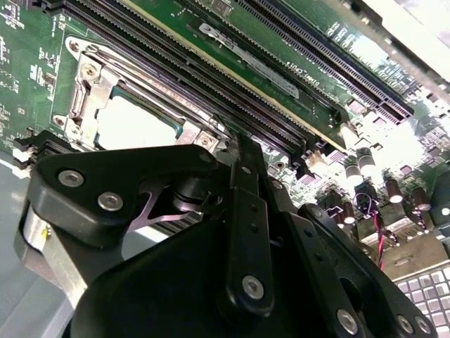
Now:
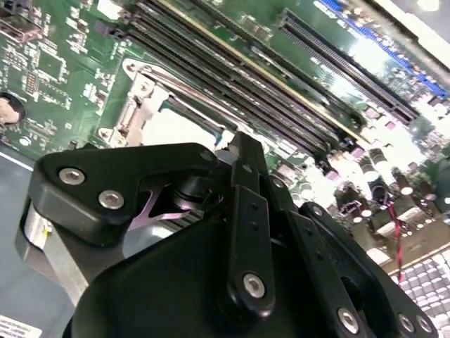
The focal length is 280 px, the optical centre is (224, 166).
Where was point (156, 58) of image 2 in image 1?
[101, 36]
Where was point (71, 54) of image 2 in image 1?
[7, 29]
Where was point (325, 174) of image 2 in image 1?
[298, 177]
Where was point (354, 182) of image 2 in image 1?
[337, 184]
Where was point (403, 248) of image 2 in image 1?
[386, 261]
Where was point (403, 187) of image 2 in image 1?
[392, 195]
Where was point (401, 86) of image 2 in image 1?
[394, 76]
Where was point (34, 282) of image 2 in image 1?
out of view
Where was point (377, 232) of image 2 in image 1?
[361, 240]
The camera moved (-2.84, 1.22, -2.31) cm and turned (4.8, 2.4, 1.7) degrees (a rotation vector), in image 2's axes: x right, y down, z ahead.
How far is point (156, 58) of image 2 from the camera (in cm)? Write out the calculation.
Match in image 1: (101, 36)
Lens distortion: small
With the camera's turn undone = (101, 36) rotated by (-4.8, -2.4, -1.7) degrees = (88, 65)
Parallax in x = 88 − 156 = -68 px
Pixels from centre = 88 − 224 = -136 px
Depth = (focal length × move right − pixels from centre × move ahead) / parallax = (280 × (-2.84) − (-136) × (-2.31)) / (-68) = (-795.2 − 314.16) / (-68) = -1109.36 / (-68) = 16.3 cm
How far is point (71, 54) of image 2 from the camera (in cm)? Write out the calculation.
Match in image 1: (7, 29)
Lens distortion: small
With the camera's turn undone = (7, 29) rotated by (-4.8, -2.4, -1.7) degrees = (-8, 59)
Parallax in x = -8 − 71 = -79 px
Pixels from centre = -8 − 224 = -232 px
Depth = (focal length × move right − pixels from centre × move ahead) / parallax = (280 × (-2.84) − (-232) × (-2.31)) / (-79) = (-795.2 − 535.92) / (-79) = -1331.12 / (-79) = 16.8 cm
